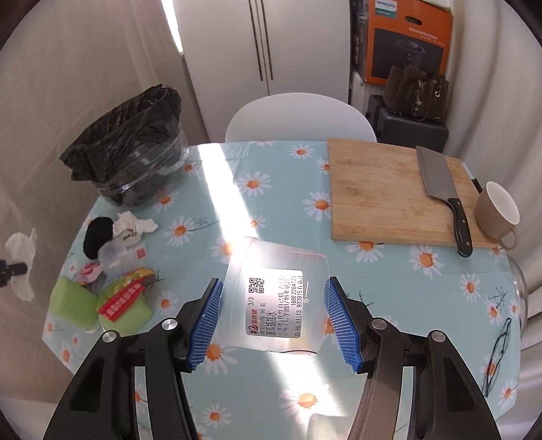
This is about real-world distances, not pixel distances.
distance from pixel column 330, row 330 to pixel column 255, row 44?
135.4 centimetres.
does the camera sit more than 40 centimetres from pixel column 330, row 330
No.
Report the depth difference of pixel column 390, row 63 with respect to pixel column 329, row 252.
39.7 centimetres.
